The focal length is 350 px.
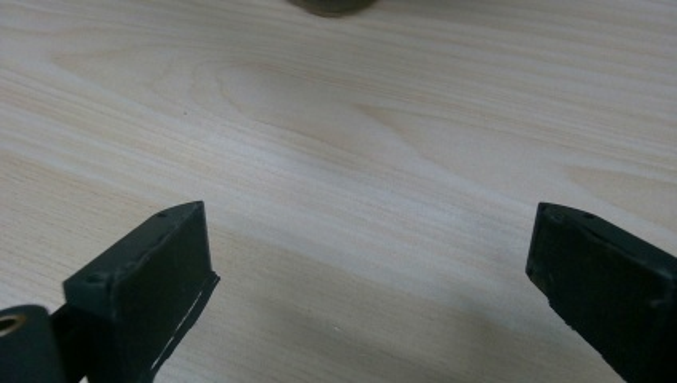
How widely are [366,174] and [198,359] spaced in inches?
3.42

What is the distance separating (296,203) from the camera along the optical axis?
0.134m

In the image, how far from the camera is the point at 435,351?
0.356 ft

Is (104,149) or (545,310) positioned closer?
(545,310)

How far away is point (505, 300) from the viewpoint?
0.375 ft

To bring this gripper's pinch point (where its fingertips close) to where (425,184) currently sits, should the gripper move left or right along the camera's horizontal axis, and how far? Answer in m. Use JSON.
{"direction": "right", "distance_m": 0.025}

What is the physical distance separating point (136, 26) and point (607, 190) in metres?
0.234

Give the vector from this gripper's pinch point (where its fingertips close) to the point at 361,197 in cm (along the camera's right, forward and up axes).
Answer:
(0.0, 2.1, 0.4)

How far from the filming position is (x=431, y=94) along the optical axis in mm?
154

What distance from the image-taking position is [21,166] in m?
0.147

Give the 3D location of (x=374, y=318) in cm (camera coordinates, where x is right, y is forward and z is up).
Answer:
(1.2, 11.4, -4.2)

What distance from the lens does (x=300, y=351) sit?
0.362 feet

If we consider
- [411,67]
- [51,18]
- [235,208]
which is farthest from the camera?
[51,18]

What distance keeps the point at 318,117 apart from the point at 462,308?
0.094 m

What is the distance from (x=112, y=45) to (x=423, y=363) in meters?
0.206

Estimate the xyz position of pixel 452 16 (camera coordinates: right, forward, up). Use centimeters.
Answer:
(5.9, 17.6, 8.9)

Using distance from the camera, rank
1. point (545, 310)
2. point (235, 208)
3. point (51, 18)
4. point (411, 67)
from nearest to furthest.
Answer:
point (545, 310), point (235, 208), point (411, 67), point (51, 18)

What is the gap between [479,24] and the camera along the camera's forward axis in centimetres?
17.3

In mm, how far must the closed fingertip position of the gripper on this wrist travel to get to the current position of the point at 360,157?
36

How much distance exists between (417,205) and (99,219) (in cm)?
12.3

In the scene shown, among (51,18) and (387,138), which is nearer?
(387,138)

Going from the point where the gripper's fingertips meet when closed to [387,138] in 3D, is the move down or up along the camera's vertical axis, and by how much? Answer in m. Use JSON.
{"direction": "up", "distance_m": 0.029}

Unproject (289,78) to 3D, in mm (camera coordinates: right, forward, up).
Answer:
(-23, 162, 53)

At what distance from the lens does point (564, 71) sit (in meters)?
0.157

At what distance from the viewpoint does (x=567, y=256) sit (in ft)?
0.251

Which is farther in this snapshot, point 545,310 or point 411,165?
point 411,165

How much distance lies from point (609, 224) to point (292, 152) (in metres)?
0.107
